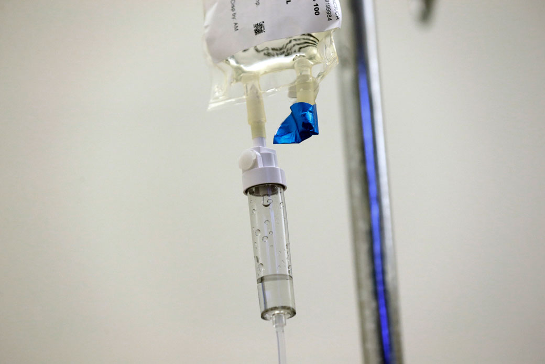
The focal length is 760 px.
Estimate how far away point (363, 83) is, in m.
0.418
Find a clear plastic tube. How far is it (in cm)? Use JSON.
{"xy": [271, 250], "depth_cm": 35.0}
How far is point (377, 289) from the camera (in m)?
0.401
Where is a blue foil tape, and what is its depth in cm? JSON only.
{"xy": [297, 124], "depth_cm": 34.7}
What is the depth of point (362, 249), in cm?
41.6
